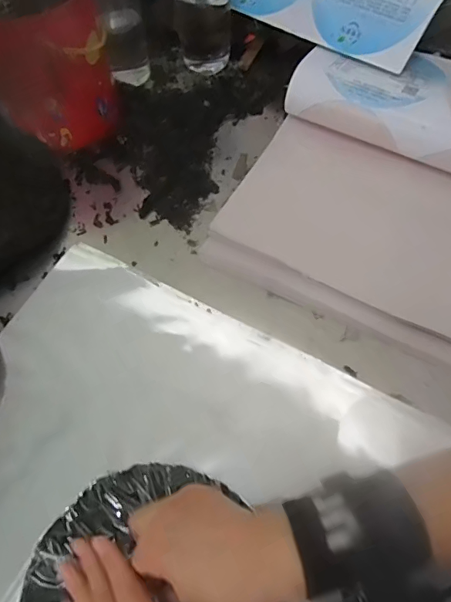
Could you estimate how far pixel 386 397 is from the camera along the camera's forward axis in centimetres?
44.9

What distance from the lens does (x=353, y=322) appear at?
0.484 metres

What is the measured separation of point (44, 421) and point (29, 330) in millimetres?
99

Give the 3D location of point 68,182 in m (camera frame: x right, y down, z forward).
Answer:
(-0.208, -0.158, 0.582)

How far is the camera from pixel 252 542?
0.309 metres

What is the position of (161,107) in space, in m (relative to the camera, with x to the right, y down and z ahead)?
(-0.093, -0.280, 0.635)

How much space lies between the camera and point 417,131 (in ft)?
1.730

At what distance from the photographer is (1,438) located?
452 mm

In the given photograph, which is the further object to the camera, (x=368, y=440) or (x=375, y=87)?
(x=375, y=87)

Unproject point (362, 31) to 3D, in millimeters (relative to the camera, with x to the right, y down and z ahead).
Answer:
(173, -340, 555)

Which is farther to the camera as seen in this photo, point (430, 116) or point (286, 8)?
point (286, 8)

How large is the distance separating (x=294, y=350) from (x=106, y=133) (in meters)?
0.392

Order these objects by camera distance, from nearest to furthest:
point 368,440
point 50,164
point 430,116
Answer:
point 368,440
point 430,116
point 50,164

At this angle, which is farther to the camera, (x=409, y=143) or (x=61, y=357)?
(x=409, y=143)

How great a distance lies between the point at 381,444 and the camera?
0.430 meters

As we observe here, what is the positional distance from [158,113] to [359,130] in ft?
0.918

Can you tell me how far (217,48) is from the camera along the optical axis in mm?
713

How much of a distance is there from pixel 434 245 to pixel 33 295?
1.610 ft

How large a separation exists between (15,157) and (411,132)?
49.0 centimetres

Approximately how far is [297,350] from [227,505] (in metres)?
0.189

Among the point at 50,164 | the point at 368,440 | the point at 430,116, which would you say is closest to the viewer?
the point at 368,440

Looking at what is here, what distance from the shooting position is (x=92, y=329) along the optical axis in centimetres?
48.5

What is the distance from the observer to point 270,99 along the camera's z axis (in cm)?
64.4
